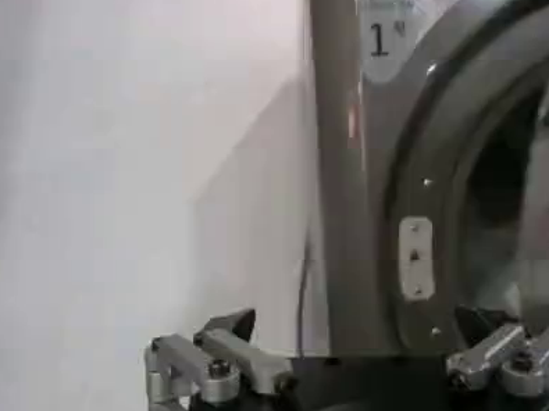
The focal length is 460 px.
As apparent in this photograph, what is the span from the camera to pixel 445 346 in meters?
0.47

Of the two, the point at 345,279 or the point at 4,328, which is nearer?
the point at 345,279

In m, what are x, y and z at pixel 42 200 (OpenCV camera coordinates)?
(-0.581, -0.012, 1.252)

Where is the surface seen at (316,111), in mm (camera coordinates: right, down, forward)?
(45, -99, 487)

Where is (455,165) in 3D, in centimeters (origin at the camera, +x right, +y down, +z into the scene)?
(19.5, -4.3, 47.5)

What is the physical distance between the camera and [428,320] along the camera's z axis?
1.548 feet

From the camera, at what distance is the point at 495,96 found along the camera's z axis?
0.46 m

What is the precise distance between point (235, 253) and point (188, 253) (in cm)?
12.1

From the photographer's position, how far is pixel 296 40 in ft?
4.12

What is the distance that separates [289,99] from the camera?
49.25 inches

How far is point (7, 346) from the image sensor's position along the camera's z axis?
124.1cm

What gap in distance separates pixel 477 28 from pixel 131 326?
1092mm

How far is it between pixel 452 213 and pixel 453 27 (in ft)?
0.63

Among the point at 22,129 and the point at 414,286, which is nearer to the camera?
the point at 414,286

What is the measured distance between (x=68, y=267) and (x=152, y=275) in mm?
207

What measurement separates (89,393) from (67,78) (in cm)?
80.9

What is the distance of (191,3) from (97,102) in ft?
1.17

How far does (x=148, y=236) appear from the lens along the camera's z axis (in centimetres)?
124.3

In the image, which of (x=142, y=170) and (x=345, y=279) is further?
(x=142, y=170)

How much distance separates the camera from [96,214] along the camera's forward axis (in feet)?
4.09

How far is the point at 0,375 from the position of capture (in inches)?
48.80
